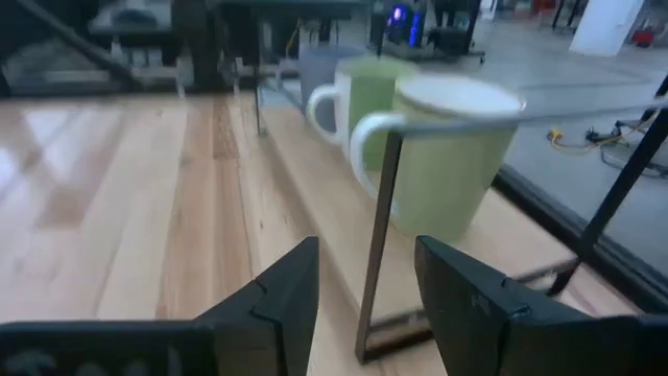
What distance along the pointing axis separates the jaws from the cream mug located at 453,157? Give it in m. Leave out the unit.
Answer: 0.152
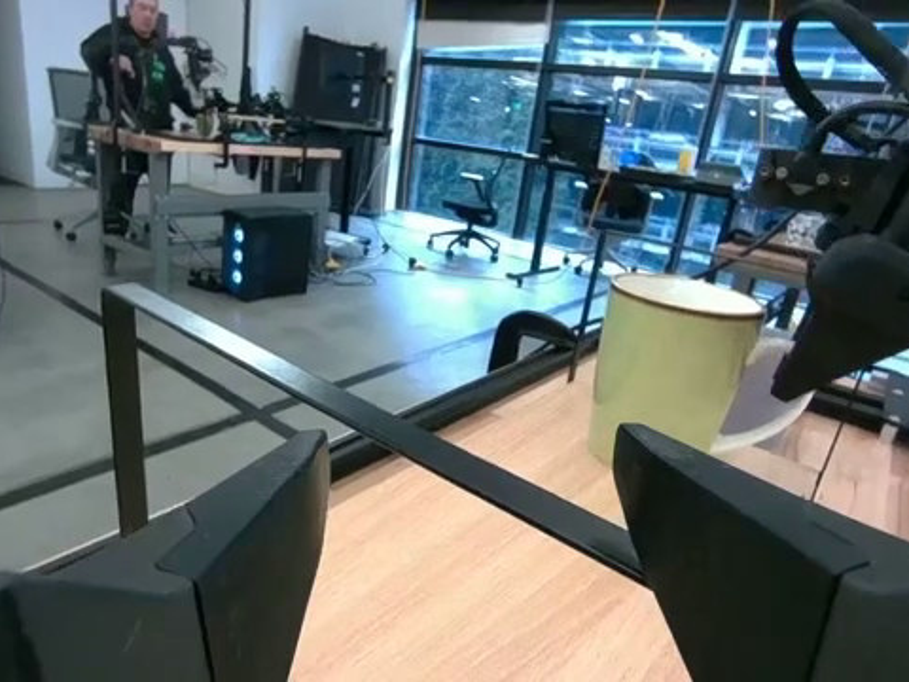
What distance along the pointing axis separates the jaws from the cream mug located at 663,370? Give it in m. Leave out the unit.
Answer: 0.240
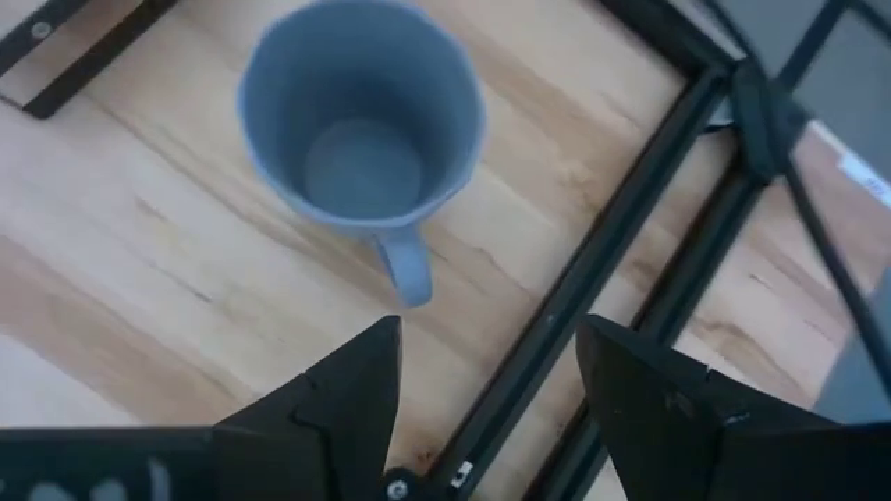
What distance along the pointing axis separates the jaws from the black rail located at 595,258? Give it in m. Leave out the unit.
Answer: 0.147
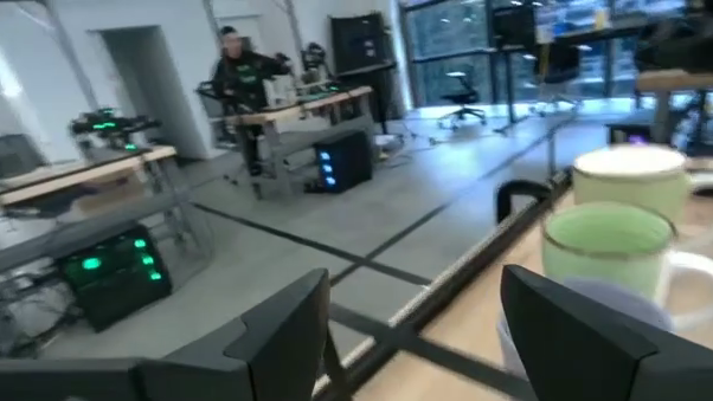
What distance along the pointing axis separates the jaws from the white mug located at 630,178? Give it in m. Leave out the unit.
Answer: 0.208
